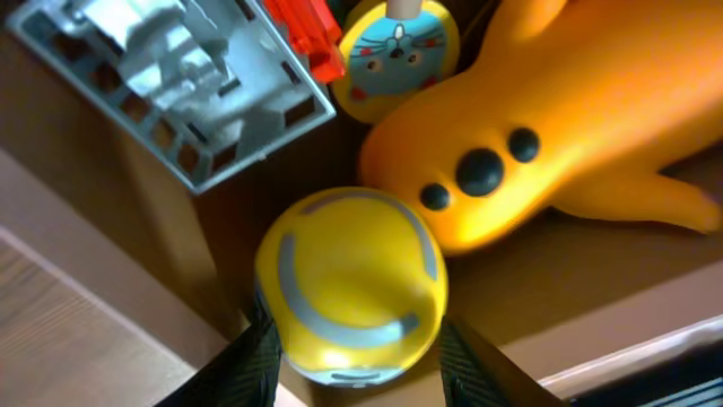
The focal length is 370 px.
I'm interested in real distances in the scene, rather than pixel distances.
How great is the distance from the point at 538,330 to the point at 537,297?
12 millimetres

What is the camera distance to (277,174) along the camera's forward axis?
159 millimetres

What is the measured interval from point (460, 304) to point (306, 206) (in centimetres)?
6.1

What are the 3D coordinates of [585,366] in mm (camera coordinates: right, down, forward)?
(59, 43, 97)

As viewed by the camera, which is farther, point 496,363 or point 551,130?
point 551,130

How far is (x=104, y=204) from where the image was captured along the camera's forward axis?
0.241 ft

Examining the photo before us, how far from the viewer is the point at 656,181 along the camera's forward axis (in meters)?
0.111

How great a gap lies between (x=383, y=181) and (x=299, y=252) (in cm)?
3.5

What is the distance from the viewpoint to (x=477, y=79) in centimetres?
11.0

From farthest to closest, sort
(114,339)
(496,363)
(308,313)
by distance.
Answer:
(114,339) > (308,313) > (496,363)

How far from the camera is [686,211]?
10.5 cm

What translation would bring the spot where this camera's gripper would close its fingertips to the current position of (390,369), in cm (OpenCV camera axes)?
(0.8, 0.9, 0.0)

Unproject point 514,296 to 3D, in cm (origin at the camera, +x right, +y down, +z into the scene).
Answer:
(4.8, 2.9, 11.5)

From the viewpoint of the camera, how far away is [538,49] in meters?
0.107

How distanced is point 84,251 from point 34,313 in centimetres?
20.2

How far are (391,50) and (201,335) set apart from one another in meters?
0.098

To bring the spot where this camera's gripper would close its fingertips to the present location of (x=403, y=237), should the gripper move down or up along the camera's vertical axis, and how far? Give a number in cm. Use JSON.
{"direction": "up", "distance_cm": 2.5}

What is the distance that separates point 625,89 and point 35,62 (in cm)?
14.2

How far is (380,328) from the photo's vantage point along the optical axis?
9.1 centimetres

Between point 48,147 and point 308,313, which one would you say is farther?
point 308,313

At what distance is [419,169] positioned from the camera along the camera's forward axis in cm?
10.6

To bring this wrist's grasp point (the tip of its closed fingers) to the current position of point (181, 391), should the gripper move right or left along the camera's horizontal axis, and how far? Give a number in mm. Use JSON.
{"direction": "left", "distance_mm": 28}

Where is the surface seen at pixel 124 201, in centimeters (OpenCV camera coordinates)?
(-5.2, -0.1, 7.9)

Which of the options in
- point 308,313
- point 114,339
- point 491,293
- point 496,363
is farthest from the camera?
point 114,339

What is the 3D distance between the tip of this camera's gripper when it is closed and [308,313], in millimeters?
15

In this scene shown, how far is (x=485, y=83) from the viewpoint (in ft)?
0.356
